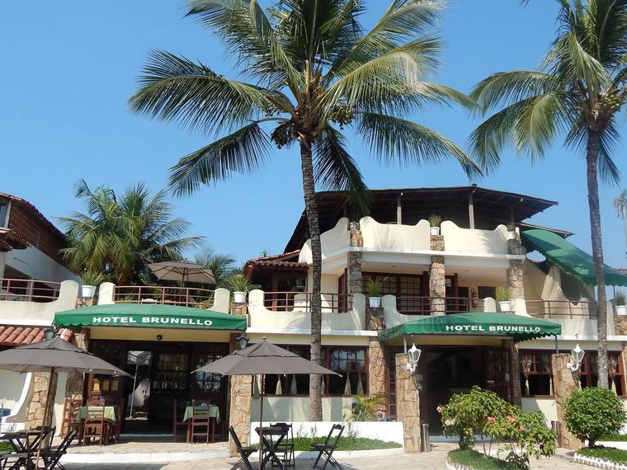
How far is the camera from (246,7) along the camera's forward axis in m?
13.9

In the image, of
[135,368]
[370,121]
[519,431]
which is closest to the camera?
[519,431]

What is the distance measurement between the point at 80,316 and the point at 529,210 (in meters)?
16.7

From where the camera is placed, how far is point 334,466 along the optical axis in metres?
11.4

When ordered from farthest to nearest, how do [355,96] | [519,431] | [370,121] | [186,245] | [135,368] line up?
[186,245] → [135,368] → [370,121] → [355,96] → [519,431]

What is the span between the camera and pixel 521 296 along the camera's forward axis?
19100mm

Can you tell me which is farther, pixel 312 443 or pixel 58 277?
pixel 58 277

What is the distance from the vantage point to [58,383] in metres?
16.0

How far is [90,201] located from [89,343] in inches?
447

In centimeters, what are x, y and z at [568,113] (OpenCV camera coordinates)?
(780, -372, 1649)

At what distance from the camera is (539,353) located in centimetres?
1801

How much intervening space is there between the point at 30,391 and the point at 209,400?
4.94 m

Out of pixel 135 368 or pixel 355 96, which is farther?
pixel 135 368

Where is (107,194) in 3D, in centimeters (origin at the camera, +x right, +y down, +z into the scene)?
(-979, -193, 2611)

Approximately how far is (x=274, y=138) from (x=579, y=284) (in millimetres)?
14447

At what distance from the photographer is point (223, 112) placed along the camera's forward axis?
13938mm

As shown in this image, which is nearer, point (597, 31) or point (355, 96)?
point (355, 96)

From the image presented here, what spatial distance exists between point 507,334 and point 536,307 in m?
6.62

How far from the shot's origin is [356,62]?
14.0m

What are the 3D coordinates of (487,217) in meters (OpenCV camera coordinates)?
(7.20, -0.73, 22.14)

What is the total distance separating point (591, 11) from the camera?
15.5 meters

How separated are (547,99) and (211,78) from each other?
9.32 metres

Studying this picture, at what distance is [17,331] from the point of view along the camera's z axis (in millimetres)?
15895
